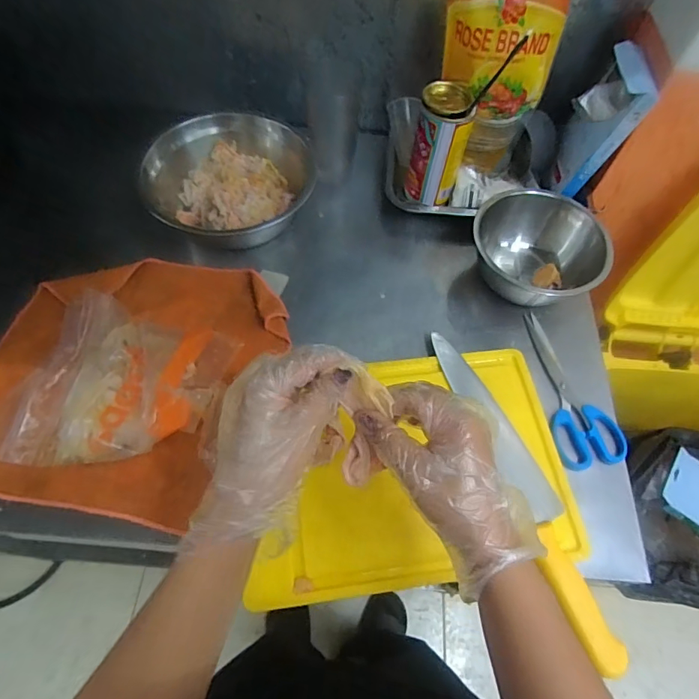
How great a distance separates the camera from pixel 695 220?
0.71 m

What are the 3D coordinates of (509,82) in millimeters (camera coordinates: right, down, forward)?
(205, -341, 580)

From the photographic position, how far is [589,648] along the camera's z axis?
1.252ft

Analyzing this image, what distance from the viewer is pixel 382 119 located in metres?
0.69

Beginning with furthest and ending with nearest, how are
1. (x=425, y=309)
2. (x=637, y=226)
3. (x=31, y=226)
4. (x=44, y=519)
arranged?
(x=637, y=226)
(x=31, y=226)
(x=425, y=309)
(x=44, y=519)

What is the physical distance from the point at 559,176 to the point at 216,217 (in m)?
0.49

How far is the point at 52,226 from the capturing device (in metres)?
0.68

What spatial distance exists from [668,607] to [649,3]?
4.231ft

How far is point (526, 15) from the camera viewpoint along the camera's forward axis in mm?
532

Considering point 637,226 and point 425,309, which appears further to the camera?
point 637,226

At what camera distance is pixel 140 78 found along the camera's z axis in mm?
675

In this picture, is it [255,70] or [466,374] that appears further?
[255,70]

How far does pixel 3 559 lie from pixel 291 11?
4.562ft

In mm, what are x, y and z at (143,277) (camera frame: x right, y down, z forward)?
(-268, -94, 591)

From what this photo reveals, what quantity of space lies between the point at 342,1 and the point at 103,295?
480 mm

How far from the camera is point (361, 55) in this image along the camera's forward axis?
63.6cm

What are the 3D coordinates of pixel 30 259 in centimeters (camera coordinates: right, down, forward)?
(-46.6, -13.0, 66.5)

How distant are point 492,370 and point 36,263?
0.67 metres

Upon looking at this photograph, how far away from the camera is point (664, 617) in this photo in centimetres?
109.4

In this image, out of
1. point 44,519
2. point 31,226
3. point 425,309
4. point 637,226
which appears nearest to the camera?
point 44,519

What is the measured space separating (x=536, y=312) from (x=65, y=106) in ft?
2.31

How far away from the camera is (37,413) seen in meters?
0.47
